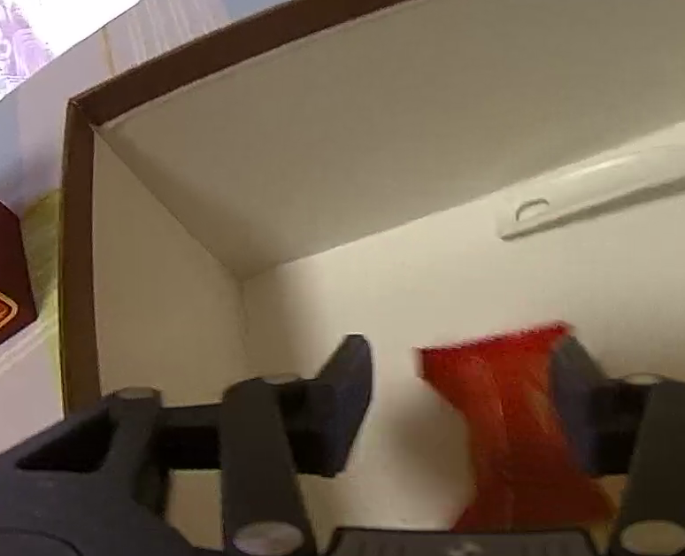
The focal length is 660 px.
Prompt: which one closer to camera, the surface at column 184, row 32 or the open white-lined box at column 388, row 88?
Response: The open white-lined box at column 388, row 88.

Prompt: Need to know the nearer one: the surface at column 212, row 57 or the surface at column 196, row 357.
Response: The surface at column 212, row 57.

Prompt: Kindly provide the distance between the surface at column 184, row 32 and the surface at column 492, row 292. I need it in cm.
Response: 23.7cm.

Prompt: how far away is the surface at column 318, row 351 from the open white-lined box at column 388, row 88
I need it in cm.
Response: 10.3cm.

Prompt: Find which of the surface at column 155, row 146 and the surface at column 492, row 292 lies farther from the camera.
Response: The surface at column 492, row 292.

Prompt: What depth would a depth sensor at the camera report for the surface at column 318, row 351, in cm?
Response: 24.6cm.

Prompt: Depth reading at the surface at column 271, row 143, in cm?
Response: 20.0cm.

